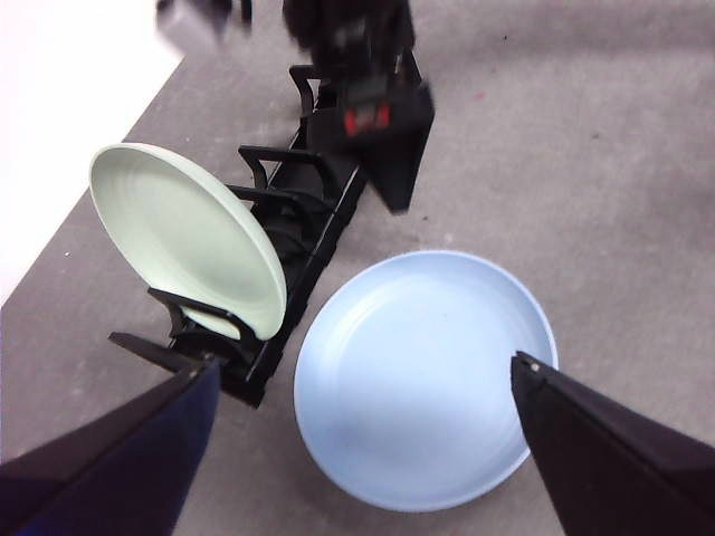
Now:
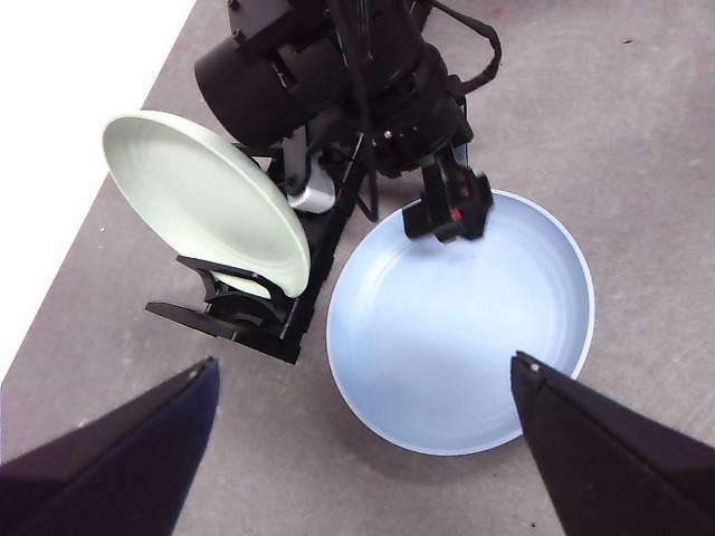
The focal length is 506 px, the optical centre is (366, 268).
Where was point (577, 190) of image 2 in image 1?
[544, 263]
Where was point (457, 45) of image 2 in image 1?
[440, 120]
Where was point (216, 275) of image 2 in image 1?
[185, 310]
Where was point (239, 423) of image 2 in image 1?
hidden
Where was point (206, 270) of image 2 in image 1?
[176, 305]
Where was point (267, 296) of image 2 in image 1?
[236, 336]
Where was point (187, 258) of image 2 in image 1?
[158, 291]
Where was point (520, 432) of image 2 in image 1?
[481, 492]
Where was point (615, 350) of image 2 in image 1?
hidden
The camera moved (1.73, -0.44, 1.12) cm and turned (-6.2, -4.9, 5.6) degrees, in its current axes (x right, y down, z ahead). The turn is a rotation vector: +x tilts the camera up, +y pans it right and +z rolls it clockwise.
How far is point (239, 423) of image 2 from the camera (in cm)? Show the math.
In image 1: hidden, so can't triangulate
Depth ≈ 44.7 cm
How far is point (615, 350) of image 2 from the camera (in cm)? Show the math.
In image 1: hidden, so can't triangulate
Depth ≈ 32.6 cm
